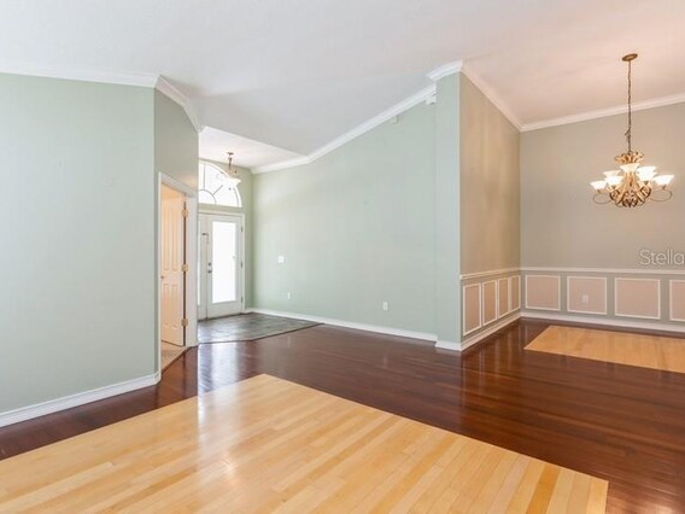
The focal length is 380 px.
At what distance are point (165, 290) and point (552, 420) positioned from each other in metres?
4.57

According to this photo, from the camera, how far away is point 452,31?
11.9 feet

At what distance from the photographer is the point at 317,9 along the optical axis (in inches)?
113

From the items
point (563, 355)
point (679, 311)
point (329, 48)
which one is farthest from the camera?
point (679, 311)

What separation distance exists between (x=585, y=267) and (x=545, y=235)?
80 cm

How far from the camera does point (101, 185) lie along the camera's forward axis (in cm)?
328

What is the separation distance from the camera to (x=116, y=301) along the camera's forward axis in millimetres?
3391

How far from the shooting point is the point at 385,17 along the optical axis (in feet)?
10.3

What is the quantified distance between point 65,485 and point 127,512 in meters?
0.52

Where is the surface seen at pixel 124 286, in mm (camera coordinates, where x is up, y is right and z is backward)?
(-269, -1983, -3445)

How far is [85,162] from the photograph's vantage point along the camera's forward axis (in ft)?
10.5

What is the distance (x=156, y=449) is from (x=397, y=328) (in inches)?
152

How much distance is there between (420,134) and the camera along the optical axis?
17.9 ft

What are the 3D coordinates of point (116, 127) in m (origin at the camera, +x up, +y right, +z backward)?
(1.15, -2.01, -3.36)

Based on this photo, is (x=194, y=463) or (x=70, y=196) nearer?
(x=194, y=463)

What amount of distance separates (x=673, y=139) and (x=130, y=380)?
305 inches

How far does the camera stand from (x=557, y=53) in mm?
4183

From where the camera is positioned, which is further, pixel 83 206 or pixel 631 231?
pixel 631 231

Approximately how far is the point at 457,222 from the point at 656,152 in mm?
3711

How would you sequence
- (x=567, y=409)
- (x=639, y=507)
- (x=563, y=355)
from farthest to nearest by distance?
(x=563, y=355), (x=567, y=409), (x=639, y=507)

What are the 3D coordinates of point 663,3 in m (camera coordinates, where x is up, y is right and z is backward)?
(2.25, 2.85, -3.31)

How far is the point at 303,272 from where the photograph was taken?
7.12 m

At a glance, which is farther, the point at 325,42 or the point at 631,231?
the point at 631,231
